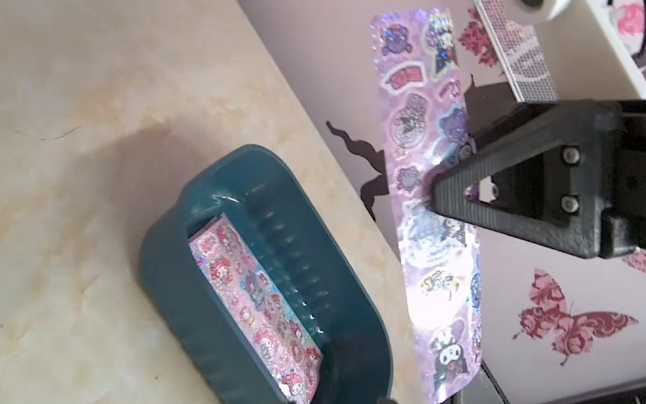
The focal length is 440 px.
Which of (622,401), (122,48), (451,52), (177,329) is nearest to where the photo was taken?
(451,52)

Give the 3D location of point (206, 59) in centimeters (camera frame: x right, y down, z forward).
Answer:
(-13.3, -15.5, 49.9)

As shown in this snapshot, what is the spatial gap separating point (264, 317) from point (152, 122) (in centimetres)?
19.0

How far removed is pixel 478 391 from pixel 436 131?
672 mm

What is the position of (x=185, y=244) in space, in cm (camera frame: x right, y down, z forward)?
(-8.6, 2.4, 27.7)

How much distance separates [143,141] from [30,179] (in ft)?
0.34

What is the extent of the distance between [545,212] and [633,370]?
742 mm

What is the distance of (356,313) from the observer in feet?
1.47

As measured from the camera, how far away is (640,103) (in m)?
0.19

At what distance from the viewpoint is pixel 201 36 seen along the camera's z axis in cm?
51.1

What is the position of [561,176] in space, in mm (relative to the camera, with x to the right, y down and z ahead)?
(111, -11, 203)

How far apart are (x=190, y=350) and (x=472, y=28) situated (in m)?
0.54

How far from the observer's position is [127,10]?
0.42 metres

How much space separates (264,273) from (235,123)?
17.0 cm

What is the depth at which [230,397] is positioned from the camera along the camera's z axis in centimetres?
32.0

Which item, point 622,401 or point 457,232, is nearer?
point 457,232

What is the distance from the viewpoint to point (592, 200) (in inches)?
7.77

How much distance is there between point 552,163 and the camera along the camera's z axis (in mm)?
207

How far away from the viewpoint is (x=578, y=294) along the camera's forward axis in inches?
28.99

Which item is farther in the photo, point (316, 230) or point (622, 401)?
point (622, 401)

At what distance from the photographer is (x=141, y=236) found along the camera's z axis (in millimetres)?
334

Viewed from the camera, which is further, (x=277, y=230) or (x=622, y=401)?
(x=622, y=401)

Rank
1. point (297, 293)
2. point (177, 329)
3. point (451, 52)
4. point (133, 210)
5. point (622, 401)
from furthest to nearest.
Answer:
point (622, 401)
point (297, 293)
point (133, 210)
point (177, 329)
point (451, 52)
